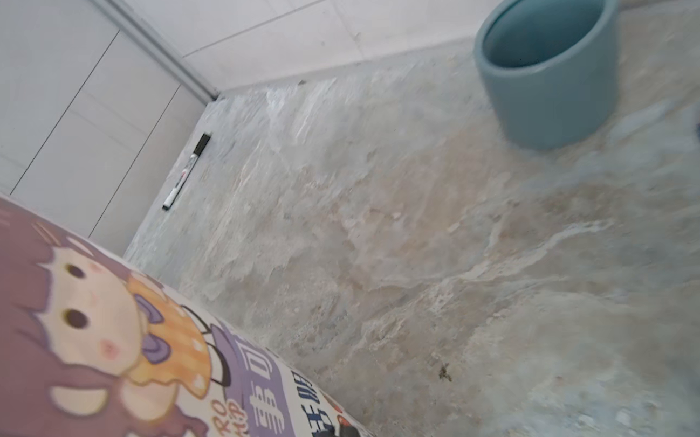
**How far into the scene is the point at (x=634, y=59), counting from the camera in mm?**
267 millimetres

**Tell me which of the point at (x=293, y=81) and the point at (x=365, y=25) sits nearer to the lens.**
the point at (x=365, y=25)

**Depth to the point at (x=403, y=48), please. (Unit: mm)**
440 millimetres

